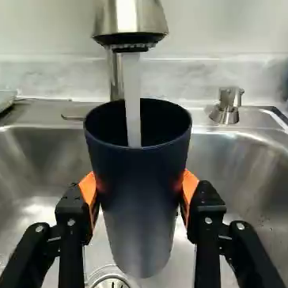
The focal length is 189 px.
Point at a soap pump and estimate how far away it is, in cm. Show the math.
Position in the image: (226, 105)
Edges: (222, 123), (228, 86)
Size in the image = sqrt((228 - 222)**2 + (123 - 86)**2) = 37 px
Real size ~ 6.6 cm
Depth = focal length * real size / size in the image = 189 * 6.6 / 37 = 33.7 cm
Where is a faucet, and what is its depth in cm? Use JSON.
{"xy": [129, 6], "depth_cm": 11.2}
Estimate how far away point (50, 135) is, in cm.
37.1
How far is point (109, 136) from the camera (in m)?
0.144
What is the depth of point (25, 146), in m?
0.386
